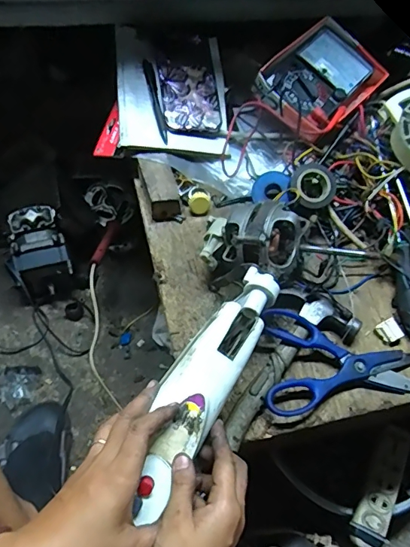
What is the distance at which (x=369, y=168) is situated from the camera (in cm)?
59.7

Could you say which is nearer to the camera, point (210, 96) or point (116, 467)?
point (116, 467)

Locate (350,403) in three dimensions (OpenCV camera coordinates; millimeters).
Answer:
(158, 142, 480)

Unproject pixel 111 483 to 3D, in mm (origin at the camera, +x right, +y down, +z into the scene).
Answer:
(-72, 161, 334)

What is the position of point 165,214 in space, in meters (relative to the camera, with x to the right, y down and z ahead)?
(-0.053, -0.077, 0.592)

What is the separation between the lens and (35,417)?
73.6 centimetres

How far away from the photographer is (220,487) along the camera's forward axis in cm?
35.5

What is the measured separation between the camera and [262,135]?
657 millimetres

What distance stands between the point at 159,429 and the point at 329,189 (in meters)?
0.355

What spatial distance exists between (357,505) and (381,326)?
286 mm

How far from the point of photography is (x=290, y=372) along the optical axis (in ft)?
1.623

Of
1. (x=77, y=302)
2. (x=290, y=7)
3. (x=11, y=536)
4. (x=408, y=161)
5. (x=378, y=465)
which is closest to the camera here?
(x=11, y=536)

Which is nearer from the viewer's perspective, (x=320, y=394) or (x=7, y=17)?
(x=320, y=394)

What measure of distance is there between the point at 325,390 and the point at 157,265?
24.6cm

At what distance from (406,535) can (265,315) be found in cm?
48.9

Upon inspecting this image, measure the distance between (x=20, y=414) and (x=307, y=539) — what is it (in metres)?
0.510

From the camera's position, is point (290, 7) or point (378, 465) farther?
point (290, 7)

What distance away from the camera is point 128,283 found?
0.907m

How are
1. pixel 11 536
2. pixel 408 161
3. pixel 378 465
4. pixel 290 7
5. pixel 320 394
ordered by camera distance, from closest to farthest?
1. pixel 11 536
2. pixel 320 394
3. pixel 408 161
4. pixel 378 465
5. pixel 290 7

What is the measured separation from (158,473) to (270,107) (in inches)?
19.14

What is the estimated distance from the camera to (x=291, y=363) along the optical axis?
49.7cm

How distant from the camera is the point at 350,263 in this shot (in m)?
0.573

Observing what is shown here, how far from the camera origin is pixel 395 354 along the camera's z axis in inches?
19.58
